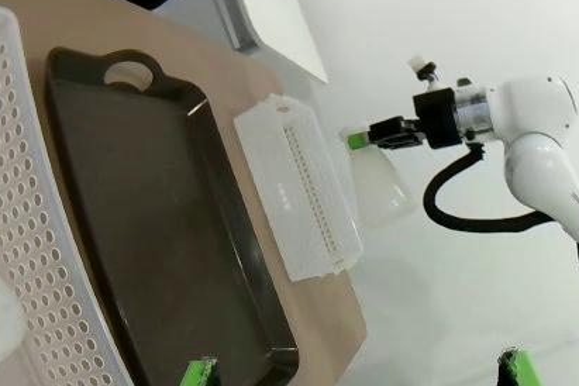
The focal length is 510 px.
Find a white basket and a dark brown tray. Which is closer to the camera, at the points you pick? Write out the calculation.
White basket: at (304, 202), depth ≈ 73.5 cm
Dark brown tray: at (182, 279), depth ≈ 49.9 cm
Compare the depths: 49.9 < 73.5
Answer: dark brown tray
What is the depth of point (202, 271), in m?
0.54
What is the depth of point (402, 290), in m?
1.70
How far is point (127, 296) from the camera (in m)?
0.41
